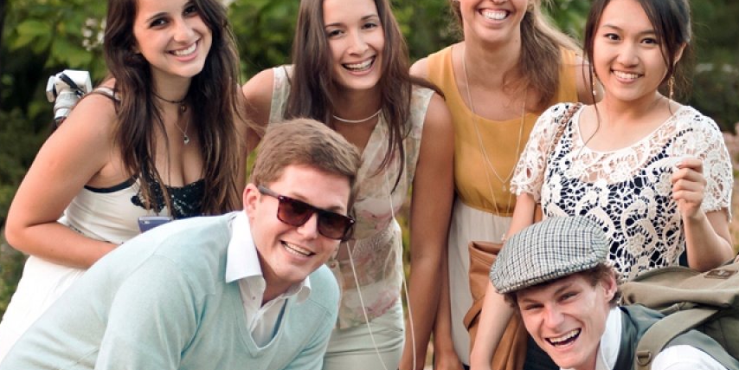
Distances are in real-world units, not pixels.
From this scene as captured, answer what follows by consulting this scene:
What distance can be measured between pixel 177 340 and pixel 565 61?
180 centimetres

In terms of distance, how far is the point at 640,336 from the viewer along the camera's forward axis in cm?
276

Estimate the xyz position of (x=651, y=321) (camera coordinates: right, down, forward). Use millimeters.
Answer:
(720, 347, 2794)

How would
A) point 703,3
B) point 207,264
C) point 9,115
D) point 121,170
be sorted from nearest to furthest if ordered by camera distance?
point 207,264 < point 121,170 < point 9,115 < point 703,3

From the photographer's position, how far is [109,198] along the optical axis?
10.7 feet

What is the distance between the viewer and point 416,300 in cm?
365

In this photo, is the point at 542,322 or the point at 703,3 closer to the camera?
the point at 542,322

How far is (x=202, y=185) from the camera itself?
339cm

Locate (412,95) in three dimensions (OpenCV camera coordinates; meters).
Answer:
(0.14, -0.30, 3.65)

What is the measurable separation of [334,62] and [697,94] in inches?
305

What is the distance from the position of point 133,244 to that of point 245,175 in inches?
33.4

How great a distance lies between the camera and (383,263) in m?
3.77

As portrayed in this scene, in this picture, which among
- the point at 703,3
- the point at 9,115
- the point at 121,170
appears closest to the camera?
the point at 121,170

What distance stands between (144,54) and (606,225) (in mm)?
1484

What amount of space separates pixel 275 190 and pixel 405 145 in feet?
3.15

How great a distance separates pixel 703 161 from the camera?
2.98 metres

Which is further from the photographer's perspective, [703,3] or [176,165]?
[703,3]

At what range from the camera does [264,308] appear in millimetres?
2857

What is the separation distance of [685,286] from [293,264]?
103 cm

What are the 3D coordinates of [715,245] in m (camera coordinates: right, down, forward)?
(0.94, 0.16, 2.95)

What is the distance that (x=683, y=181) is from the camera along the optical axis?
2872 millimetres

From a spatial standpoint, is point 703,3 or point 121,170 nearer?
point 121,170

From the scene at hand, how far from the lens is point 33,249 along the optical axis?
3.24 m
